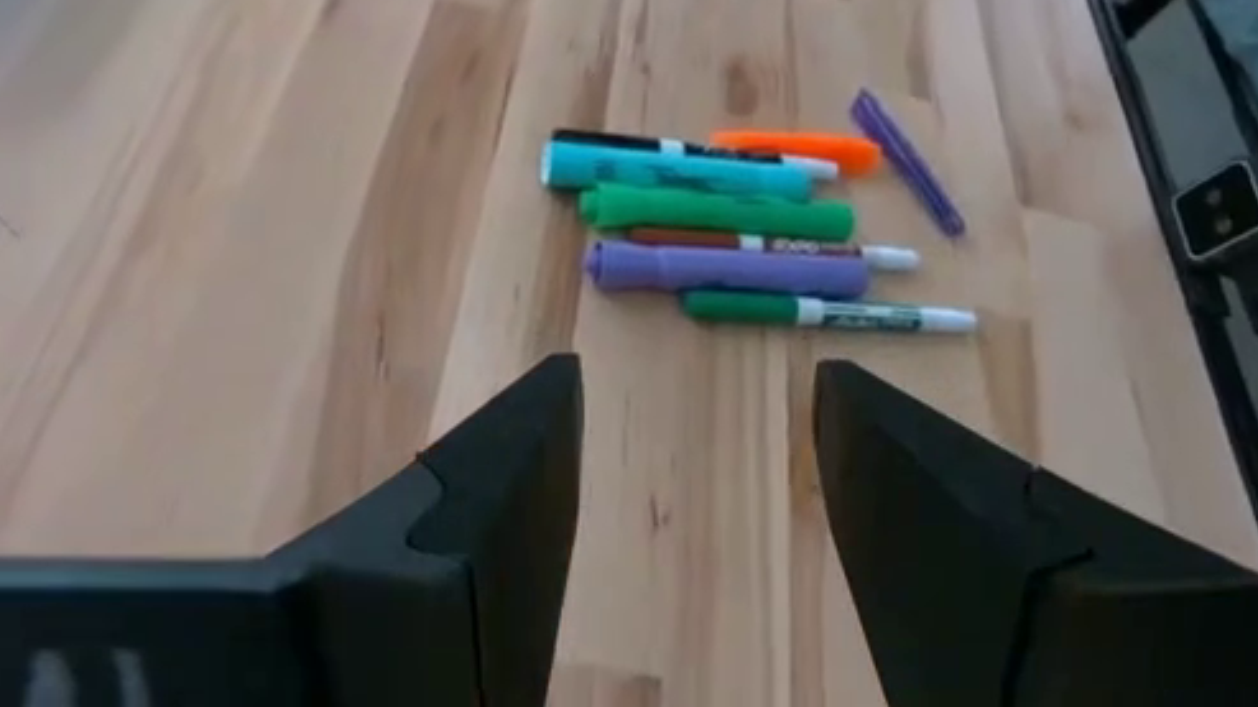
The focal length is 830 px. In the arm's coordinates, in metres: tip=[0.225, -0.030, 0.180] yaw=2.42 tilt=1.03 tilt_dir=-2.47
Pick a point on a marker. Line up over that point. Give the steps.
Marker: at (710, 305)
Spot straight below the gripper: (497, 674)
Offset right in the picture ≈ 0.068 m
Offset up in the picture ≈ 0.135 m
Picture right, in the arm's axes = (cos(yaw), sin(yaw)) = (cos(2.42), sin(2.42)) = (-0.751, 0.661)
Picture up, in the arm's axes = (-sin(yaw), cos(yaw)) = (-0.661, -0.751)
Move = offset right × picture right + offset up × picture up = 0.068 × (-0.751, 0.661) + 0.135 × (-0.661, -0.751) = (-0.140, -0.056) m
New position = tip + move = (0.225, -0.030) + (-0.140, -0.056) = (0.085, -0.086) m
Distance to move = √((-0.140)² + (-0.056)²) = 0.151 m
Lined up to begin with (within 0.02 m)? 0.151 ≥ 0.02, so no
